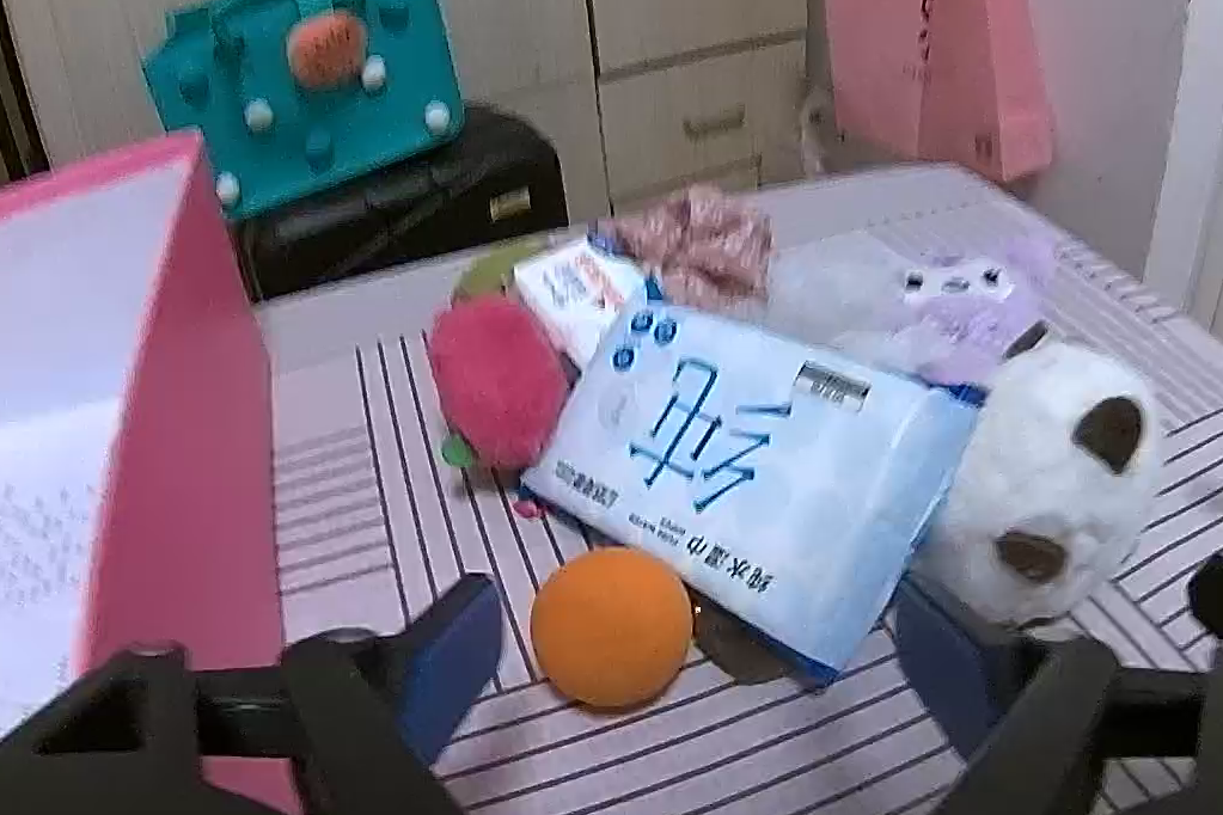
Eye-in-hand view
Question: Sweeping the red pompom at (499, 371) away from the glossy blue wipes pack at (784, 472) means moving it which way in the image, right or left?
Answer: left

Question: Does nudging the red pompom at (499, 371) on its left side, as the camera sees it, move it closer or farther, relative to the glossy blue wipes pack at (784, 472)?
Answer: closer

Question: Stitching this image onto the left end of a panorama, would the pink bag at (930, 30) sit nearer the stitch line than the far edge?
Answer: yes

